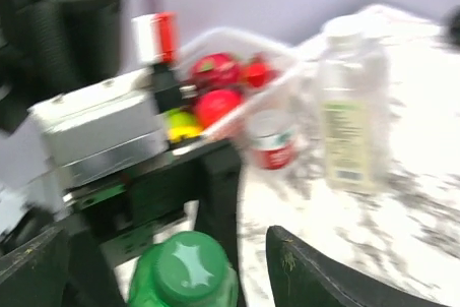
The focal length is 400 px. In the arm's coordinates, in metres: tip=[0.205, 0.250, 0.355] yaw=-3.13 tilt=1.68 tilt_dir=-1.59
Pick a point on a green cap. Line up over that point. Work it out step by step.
Green cap: pixel (192, 266)
Spot straight below the gripper: (176, 253)
Gap right in the picture ≈ 0.005 m
Gap up in the picture ≈ -0.004 m
Picture right, in the arm's axes = (cos(yaw), sin(yaw)) = (cos(-3.13), sin(-3.13)) = (-1.000, -0.012)
Picture up, in the arm's axes = (-sin(yaw), cos(yaw)) = (0.012, -1.000)
Move = gap right · picture right + gap up · picture up = 0.005 · (-1.000, -0.012) + (-0.004) · (0.012, -1.000) = (-0.005, 0.004) m
Goal = tip + move = (0.205, 0.250) + (-0.005, 0.004) = (0.200, 0.254) m
Length of the move = √((-0.005)² + 0.004²) = 0.006 m
Lined up before the move (within 0.02 m)? 0.006 < 0.02, so yes
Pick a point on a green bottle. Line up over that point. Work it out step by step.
Green bottle: pixel (183, 297)
Spot straight below the gripper: (176, 253)
Gap right in the picture ≈ 0.000 m
Gap up in the picture ≈ -0.014 m
Picture right, in the arm's axes = (cos(yaw), sin(yaw)) = (cos(-3.13), sin(-3.13)) = (-1.000, -0.012)
Picture up, in the arm's axes = (-sin(yaw), cos(yaw)) = (0.012, -1.000)
Move = gap right · picture right + gap up · picture up = 0.000 · (-1.000, -0.012) + (-0.014) · (0.012, -1.000) = (0.000, 0.014) m
Goal = tip + move = (0.205, 0.250) + (0.000, 0.014) = (0.205, 0.264) m
Length of the move = √(0.000² + 0.014²) = 0.014 m
Lined up before the move (within 0.02 m)? 0.014 < 0.02, so yes
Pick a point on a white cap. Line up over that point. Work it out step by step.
White cap: pixel (343, 31)
Spot straight below the gripper: (176, 253)
Gap right in the picture ≈ 0.147 m
Gap up in the picture ≈ 0.304 m
Picture right, in the arm's axes = (cos(yaw), sin(yaw)) = (cos(-3.13), sin(-3.13)) = (-1.000, -0.012)
Picture up, in the arm's axes = (-sin(yaw), cos(yaw)) = (0.012, -1.000)
Move = gap right · picture right + gap up · picture up = 0.147 · (-1.000, -0.012) + 0.304 · (0.012, -1.000) = (-0.143, -0.306) m
Goal = tip + move = (0.205, 0.250) + (-0.143, -0.306) = (0.062, -0.056) m
Length of the move = √((-0.143)² + (-0.306)²) = 0.338 m
Lined up before the move (within 0.02 m)? 0.338 ≥ 0.02, so no
